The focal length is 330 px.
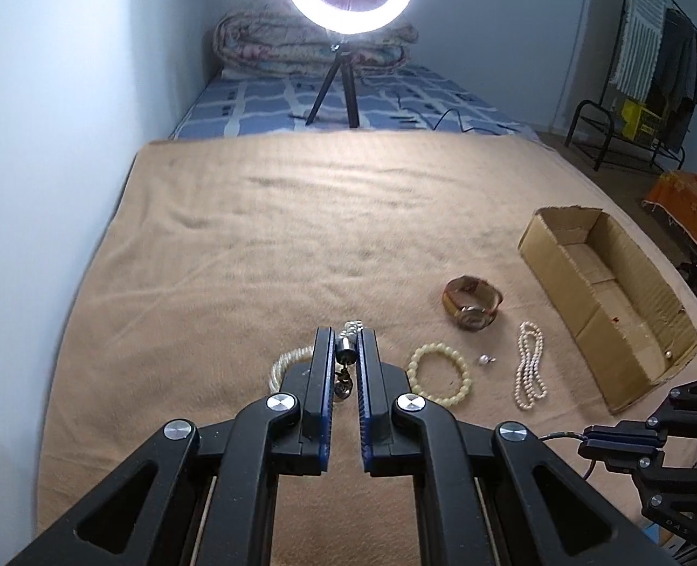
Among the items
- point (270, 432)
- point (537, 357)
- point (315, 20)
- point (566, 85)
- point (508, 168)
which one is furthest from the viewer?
point (566, 85)

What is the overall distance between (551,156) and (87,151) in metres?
0.935

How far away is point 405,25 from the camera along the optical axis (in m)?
0.897

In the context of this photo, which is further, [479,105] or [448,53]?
[448,53]

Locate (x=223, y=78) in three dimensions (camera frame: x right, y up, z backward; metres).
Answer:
(-0.439, 0.706, -0.941)

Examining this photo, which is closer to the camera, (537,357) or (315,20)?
(537,357)

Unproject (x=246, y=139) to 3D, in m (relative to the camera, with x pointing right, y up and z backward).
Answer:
(-0.190, 0.263, -0.553)

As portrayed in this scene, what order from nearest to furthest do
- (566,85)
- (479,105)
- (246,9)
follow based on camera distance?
(246,9) → (479,105) → (566,85)

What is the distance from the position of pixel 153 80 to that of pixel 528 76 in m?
2.107

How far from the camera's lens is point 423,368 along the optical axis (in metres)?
0.279

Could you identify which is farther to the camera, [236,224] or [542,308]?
[236,224]

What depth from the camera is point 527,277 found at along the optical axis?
1.199ft

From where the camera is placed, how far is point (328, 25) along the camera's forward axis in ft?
1.547

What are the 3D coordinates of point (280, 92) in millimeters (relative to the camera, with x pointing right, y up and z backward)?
(-200, 549, -839)

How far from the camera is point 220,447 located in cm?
6.9

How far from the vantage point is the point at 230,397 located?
0.796 feet

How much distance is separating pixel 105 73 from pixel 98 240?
248 millimetres

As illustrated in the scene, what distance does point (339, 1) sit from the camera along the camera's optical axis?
0.455 m

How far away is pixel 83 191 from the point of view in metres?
0.310

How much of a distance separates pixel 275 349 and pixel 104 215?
329 mm

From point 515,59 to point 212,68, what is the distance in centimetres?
172.1

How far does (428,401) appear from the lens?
8.4 cm

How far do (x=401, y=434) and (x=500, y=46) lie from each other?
213.0cm
